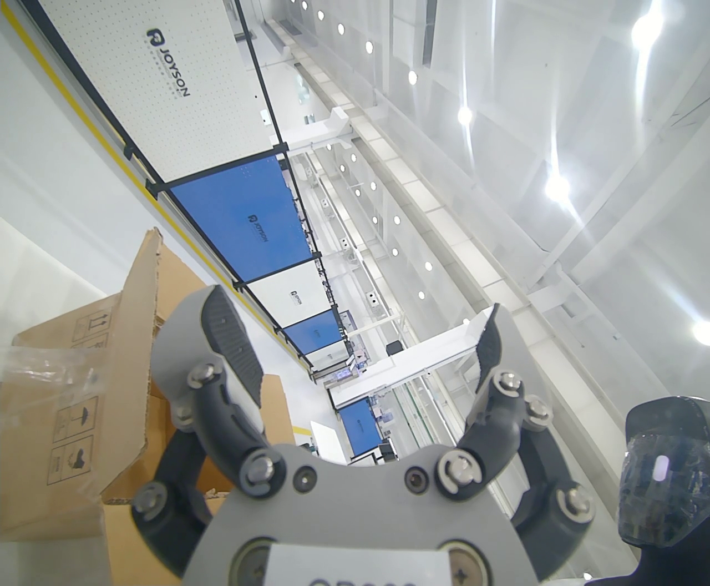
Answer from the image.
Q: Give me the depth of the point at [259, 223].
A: Roughly 9.1 feet.
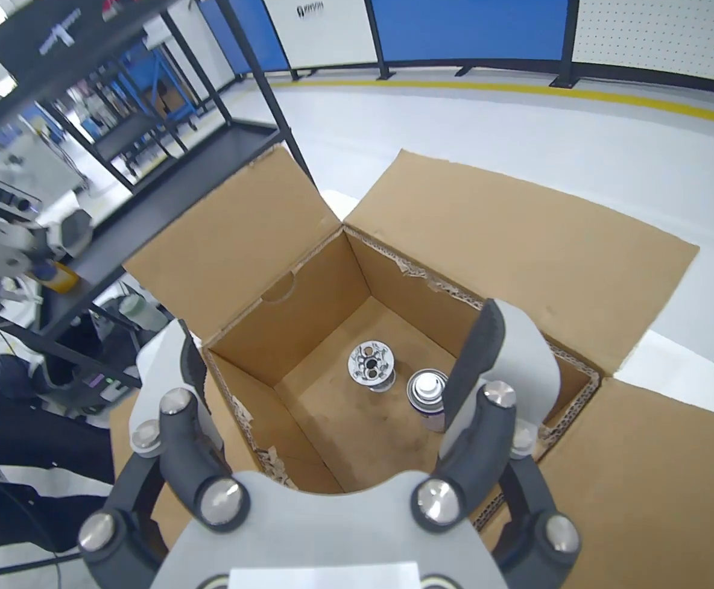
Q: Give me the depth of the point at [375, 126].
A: Roughly 6.4 feet.
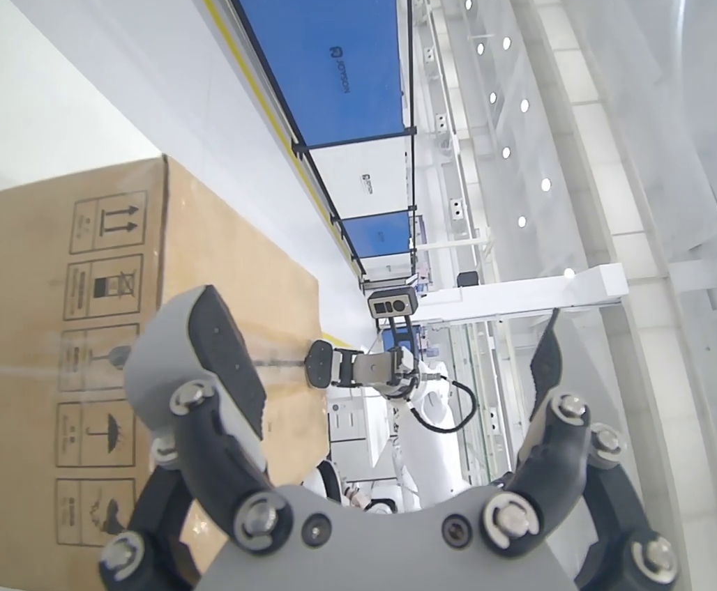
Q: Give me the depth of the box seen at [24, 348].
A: Roughly 0.6 feet.
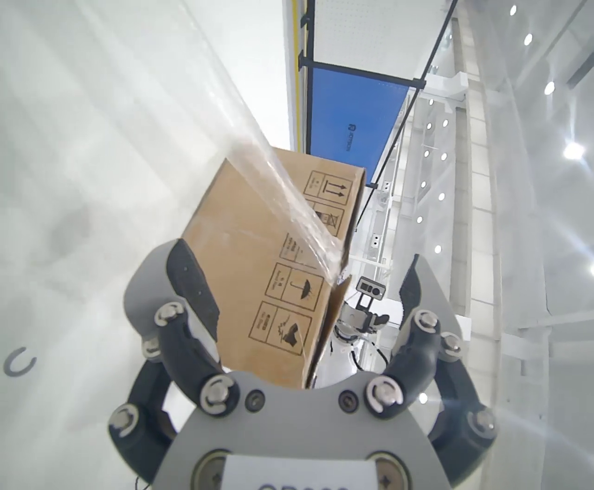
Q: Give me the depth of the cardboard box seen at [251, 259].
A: Roughly 0.7 feet.
